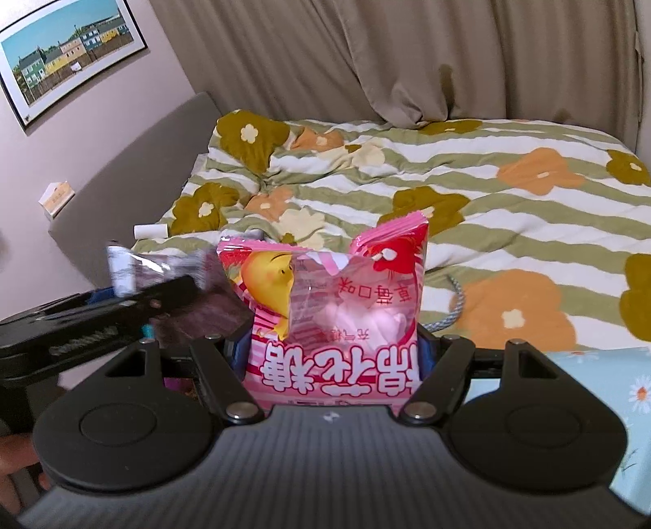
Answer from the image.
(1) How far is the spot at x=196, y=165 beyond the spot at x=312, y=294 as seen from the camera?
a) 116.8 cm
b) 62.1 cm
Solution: a)
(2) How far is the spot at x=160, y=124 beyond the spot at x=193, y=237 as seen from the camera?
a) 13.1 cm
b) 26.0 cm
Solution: b)
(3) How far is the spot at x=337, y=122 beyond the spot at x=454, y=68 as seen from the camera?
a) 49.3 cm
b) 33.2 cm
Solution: a)
